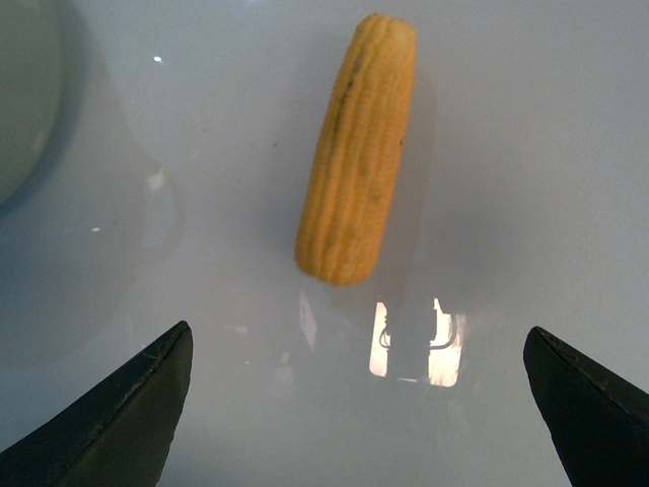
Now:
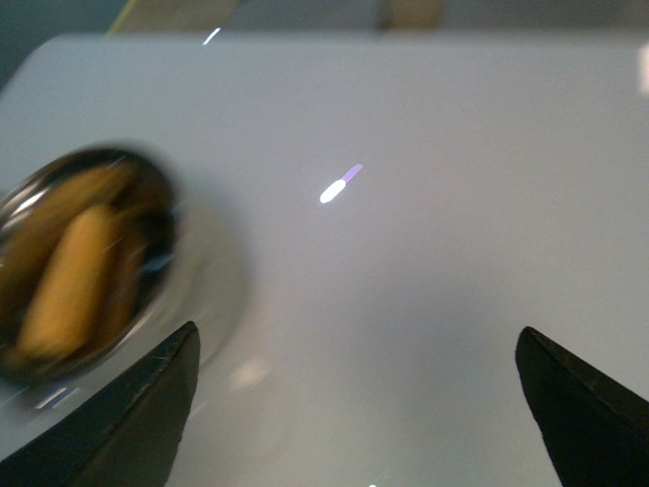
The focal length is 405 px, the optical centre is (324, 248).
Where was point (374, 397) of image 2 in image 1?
[270, 159]
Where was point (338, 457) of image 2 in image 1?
[236, 243]
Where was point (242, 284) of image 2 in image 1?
[58, 45]
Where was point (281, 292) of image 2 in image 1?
[117, 45]
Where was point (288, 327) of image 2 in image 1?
[138, 92]
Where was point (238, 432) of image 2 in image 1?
[105, 243]
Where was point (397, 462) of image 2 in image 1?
hidden
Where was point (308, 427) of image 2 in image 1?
[192, 217]
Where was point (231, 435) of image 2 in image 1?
[97, 249]
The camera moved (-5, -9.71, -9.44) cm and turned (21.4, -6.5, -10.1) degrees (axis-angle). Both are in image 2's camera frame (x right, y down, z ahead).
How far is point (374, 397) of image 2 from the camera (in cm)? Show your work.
In image 1: (270, 159)
Lens distortion: small
Corrected for the turn = (270, 159) rotated by (-21.4, 6.5, 10.1) degrees = (320, 308)
Disparity in y = 308 - 397 = -89 px
Pixels from centre = 308 - 248 = 60 px
Depth = (focal length * move down - pixels from centre * move ahead) / disparity = (405 * (-9.71) - 60 * (-9.44)) / (-89) = (-3932.55 - (-566.4)) / (-89) = -3366.15 / (-89) = 37.8 cm
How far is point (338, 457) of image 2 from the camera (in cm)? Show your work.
In image 1: (236, 243)
Lens distortion: small
Corrected for the turn = (236, 243) rotated by (-21.4, 6.5, 10.1) degrees = (268, 386)
Disparity in y = 386 - 457 = -71 px
Pixels from centre = 386 - 248 = 138 px
Depth = (focal length * move down - pixels from centre * move ahead) / disparity = (405 * (-9.71) - 138 * (-9.44)) / (-71) = (-3932.55 - (-1302.72)) / (-71) = -2629.83 / (-71) = 37.0 cm
